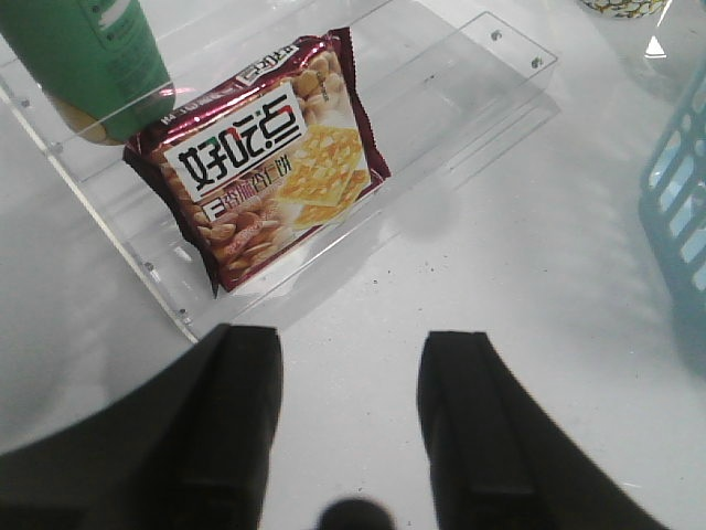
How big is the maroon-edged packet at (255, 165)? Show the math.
Physical span: about 13.3 cm
Opposite edges: (175, 216), (358, 101)
Span in the image = sqrt((358 - 175)^2 + (216 - 101)^2) = 216 px
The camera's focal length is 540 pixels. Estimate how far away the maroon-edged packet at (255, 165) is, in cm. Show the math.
Depth = focal length * physical span / span in the image = 540 * 13.3 / 216 = 33.2 cm
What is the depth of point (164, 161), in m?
0.283
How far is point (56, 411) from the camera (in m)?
0.341
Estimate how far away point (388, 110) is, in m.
0.454
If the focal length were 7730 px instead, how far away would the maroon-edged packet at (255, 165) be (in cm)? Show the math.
Depth = focal length * physical span / span in the image = 7730 * 13.3 / 216 = 476.0 cm
